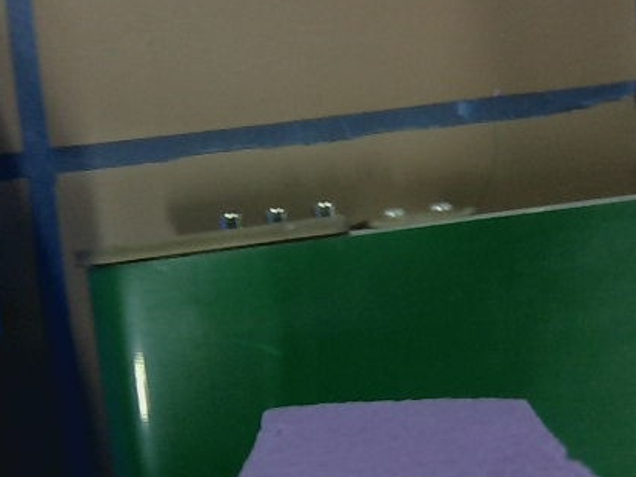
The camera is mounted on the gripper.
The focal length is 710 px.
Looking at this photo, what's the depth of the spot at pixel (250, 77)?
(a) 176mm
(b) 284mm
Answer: b
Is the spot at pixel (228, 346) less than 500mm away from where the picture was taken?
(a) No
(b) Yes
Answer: b
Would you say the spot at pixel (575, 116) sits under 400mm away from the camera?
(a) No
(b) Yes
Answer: b
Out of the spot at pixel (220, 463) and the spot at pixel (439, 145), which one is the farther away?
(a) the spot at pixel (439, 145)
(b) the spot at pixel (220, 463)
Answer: a
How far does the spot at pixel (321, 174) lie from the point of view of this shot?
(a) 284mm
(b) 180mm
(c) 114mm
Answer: a
